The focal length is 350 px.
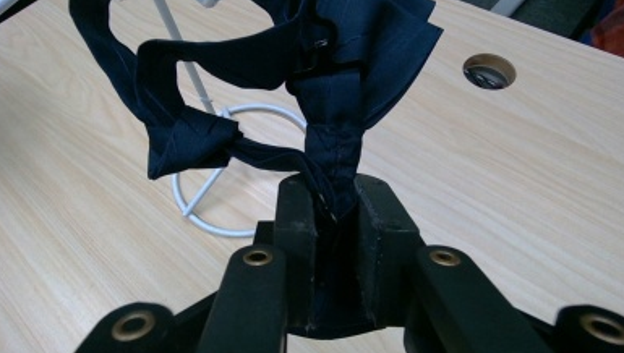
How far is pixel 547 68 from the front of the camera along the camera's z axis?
0.347m

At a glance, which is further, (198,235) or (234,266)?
(198,235)

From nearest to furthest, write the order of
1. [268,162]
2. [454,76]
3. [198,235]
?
[268,162]
[198,235]
[454,76]

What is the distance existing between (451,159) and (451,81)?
0.293 feet

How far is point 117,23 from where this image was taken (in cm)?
43.6

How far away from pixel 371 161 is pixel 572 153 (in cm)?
16.6

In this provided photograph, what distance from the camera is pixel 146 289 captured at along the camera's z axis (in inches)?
10.62

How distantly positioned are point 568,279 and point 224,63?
11.07 inches

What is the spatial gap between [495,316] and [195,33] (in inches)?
17.32

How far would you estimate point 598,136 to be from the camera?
30.8 centimetres

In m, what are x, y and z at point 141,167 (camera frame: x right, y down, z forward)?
(-0.161, -0.008, 0.326)

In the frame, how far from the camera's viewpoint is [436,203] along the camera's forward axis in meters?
0.288

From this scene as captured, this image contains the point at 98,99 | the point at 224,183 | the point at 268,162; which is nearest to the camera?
the point at 268,162

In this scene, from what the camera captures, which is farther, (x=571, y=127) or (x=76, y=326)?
(x=571, y=127)

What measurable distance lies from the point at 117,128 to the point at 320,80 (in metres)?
0.332

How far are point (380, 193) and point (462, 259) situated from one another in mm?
28

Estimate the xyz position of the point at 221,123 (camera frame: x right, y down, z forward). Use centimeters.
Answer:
(-2.5, -1.5, 9.7)

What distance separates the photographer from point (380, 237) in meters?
0.076

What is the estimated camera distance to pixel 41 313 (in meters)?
0.266

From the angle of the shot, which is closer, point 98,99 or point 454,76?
point 454,76

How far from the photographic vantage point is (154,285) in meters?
0.270

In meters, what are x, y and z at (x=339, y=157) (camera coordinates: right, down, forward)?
(0.007, -0.005, 0.092)

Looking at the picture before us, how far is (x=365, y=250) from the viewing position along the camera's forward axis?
8.5cm
